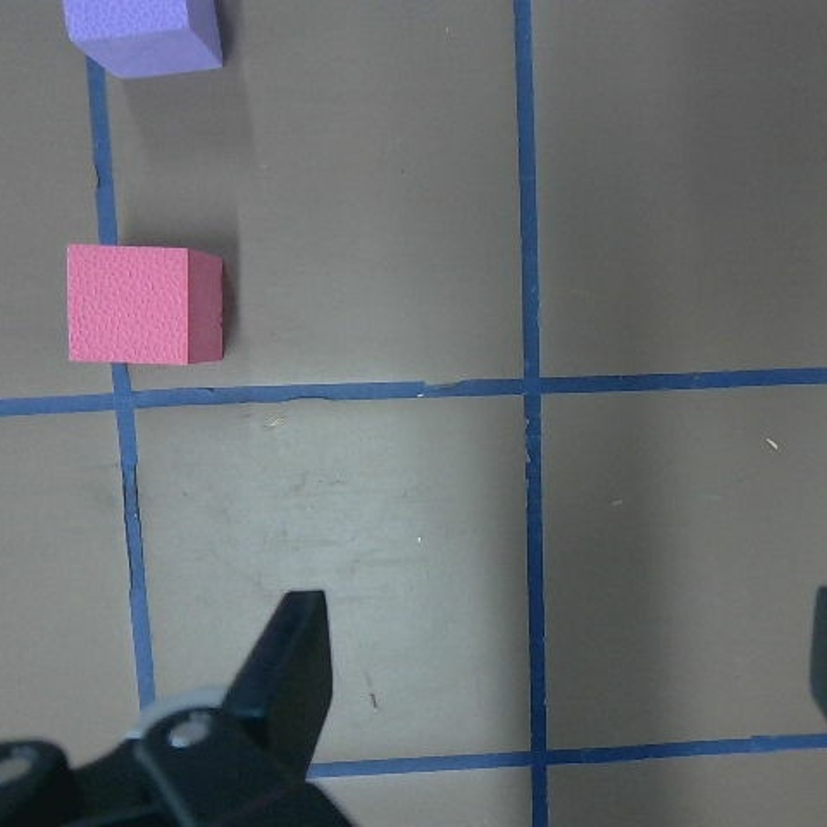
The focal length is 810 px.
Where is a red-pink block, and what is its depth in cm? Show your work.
Position in the image: (143, 304)
Opposite edges: (68, 305), (223, 305)
Size in pixels = 223 − 68 = 155 px
Physical size ≈ 7.8 cm
Depth = focal length × physical size / size in pixels = 810 × 7.8 / 155 = 40.8 cm
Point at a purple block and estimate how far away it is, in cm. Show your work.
Position in the image: (143, 33)
Opposite edges: (71, 39), (219, 39)
Size in pixels = 219 − 71 = 148 px
Physical size ≈ 7.4 cm
Depth = focal length × physical size / size in pixels = 810 × 7.4 / 148 = 40.5 cm
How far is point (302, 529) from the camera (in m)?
0.487
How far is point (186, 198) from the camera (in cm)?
45.9
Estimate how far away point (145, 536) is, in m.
0.482
